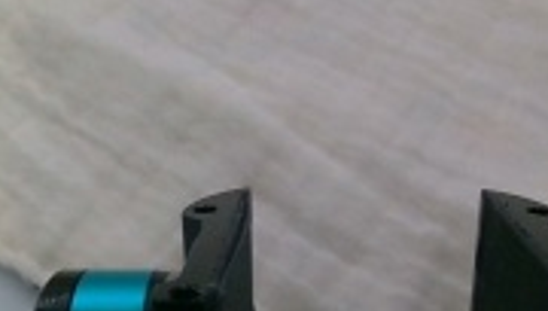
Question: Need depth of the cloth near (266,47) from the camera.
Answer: About 148 millimeters from the camera.

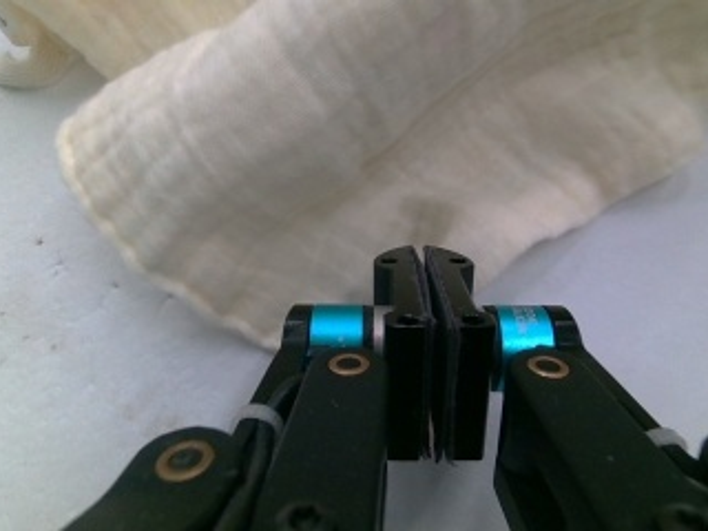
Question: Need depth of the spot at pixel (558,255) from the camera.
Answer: About 121 millimeters from the camera.

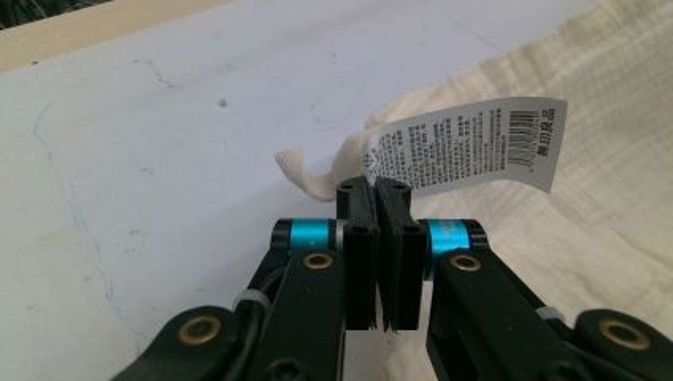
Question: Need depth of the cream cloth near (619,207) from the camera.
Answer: About 190 millimeters from the camera.

